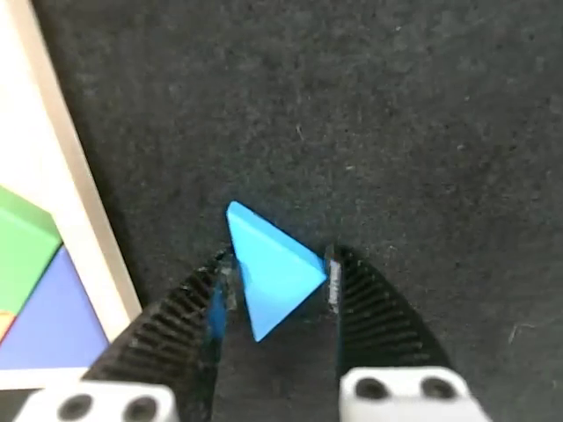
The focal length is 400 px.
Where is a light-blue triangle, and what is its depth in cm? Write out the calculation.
Pixel: (282, 272)
Endpoints: (241, 272), (316, 255)
Size in the image = √((316 − 241)² + (272 − 255)²) = 77 px
Actual size ≈ 2.5 cm
Distance = focal length × actual size ÷ size in the image = 400 × 2.5 ÷ 77 = 13.0 cm
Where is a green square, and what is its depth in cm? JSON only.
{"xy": [30, 237], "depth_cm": 11.7}
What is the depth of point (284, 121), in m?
0.108
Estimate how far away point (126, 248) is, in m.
0.130
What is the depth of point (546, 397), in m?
0.169
